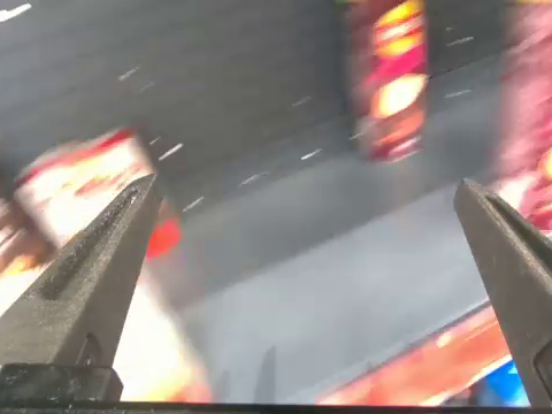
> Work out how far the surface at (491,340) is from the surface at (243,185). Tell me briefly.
About 301 millimetres apart.
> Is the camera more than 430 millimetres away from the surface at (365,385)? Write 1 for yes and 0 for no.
0
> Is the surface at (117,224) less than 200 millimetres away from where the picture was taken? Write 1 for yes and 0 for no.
1
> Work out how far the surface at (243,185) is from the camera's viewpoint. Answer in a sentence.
It's roughly 460 millimetres from the lens.
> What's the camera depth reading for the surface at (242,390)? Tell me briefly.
266 millimetres from the camera.
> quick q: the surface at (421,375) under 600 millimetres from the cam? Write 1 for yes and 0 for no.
1
